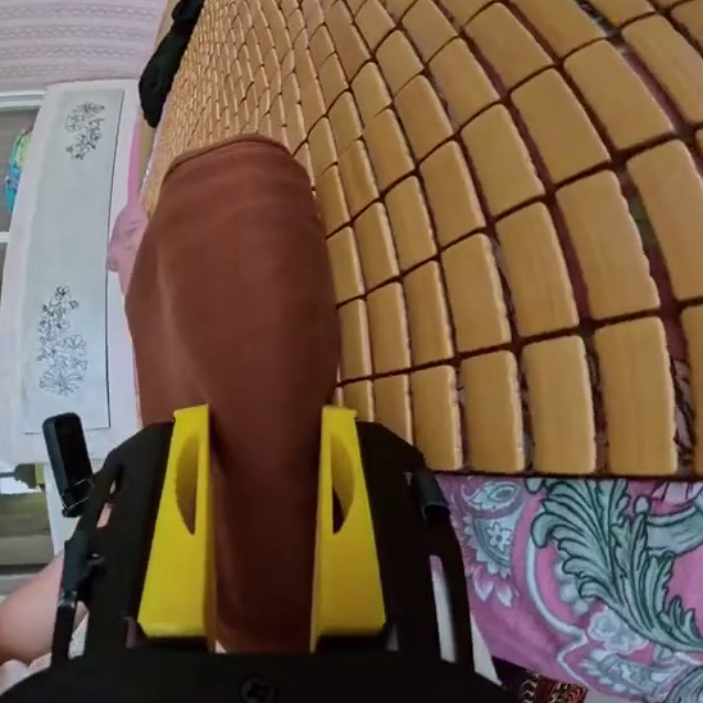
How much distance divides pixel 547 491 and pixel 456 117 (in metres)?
0.120

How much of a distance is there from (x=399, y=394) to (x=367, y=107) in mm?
127

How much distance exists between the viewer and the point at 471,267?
0.112 metres

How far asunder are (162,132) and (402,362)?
2.766 ft

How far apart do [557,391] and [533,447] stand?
0.017 meters

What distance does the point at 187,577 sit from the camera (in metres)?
0.055

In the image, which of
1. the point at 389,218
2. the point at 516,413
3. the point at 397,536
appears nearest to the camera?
the point at 397,536

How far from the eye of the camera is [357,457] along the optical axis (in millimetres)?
93

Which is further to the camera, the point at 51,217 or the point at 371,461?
the point at 51,217

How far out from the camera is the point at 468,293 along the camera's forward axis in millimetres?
113

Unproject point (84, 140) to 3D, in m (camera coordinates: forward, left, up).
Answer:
(1.019, 0.959, 0.883)

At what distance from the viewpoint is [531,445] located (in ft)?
0.314

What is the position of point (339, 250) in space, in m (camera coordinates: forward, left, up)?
(0.164, 0.004, 0.046)

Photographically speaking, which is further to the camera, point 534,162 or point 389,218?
point 389,218

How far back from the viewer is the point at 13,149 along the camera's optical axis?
0.951m

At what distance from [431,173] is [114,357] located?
3.818ft

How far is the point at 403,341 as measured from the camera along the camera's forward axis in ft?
0.443

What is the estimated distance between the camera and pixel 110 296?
1.005m

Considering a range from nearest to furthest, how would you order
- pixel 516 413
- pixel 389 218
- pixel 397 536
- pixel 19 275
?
1. pixel 397 536
2. pixel 516 413
3. pixel 389 218
4. pixel 19 275

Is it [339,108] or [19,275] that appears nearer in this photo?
[339,108]

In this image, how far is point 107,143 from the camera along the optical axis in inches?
42.13

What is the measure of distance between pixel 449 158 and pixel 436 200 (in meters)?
0.016

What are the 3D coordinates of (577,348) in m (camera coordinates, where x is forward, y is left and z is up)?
(0.086, -0.059, 0.003)
